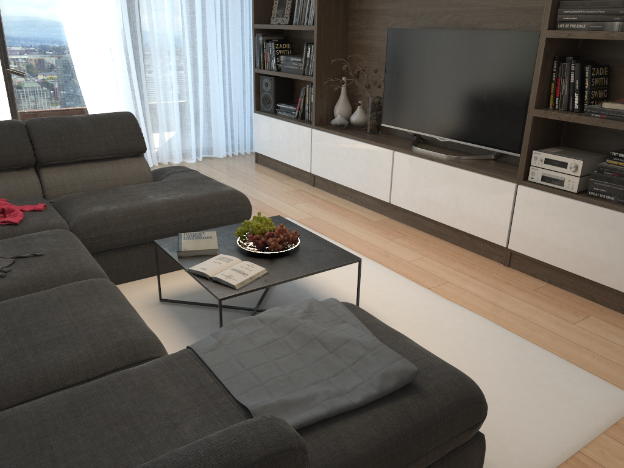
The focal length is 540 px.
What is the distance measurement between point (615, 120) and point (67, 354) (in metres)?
2.51

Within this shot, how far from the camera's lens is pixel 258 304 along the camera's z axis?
2651 mm

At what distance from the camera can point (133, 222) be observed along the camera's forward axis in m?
2.78

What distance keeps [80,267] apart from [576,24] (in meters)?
2.55

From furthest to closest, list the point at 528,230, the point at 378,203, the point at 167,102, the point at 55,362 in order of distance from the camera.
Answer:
the point at 167,102 → the point at 378,203 → the point at 528,230 → the point at 55,362

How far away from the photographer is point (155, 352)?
1.64 meters

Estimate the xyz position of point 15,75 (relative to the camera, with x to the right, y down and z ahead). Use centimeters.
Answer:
(-260, -139, 475)

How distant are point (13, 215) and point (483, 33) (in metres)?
2.78

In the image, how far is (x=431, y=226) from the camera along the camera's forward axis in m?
3.66

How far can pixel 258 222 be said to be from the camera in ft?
7.97

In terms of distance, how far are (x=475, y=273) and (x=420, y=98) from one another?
1.34 metres

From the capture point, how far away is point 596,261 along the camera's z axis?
2725mm

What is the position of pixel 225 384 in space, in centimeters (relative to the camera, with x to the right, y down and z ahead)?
(-23, 40, 142)

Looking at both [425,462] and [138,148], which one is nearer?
[425,462]

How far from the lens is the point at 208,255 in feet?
7.92

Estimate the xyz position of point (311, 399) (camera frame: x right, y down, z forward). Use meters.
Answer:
(0.00, 0.41, 1.35)

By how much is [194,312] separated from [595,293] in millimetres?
2039

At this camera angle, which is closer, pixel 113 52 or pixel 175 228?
pixel 175 228

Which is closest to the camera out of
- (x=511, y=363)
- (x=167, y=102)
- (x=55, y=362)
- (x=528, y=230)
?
(x=55, y=362)

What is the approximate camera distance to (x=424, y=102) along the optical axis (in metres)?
3.72

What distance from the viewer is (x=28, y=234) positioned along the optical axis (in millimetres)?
2423

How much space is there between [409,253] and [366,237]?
346 mm

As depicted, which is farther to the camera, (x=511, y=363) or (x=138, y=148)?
(x=138, y=148)
